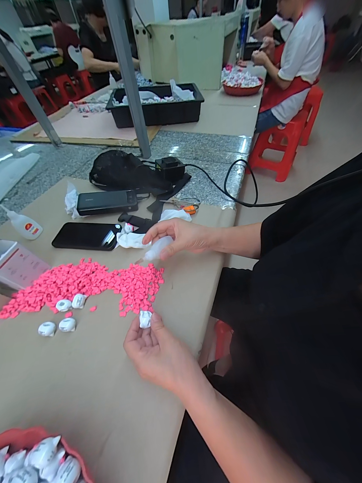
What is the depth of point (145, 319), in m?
0.272
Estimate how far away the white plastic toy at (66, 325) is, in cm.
30.7
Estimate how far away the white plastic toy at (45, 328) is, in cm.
30.3
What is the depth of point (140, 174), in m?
0.507
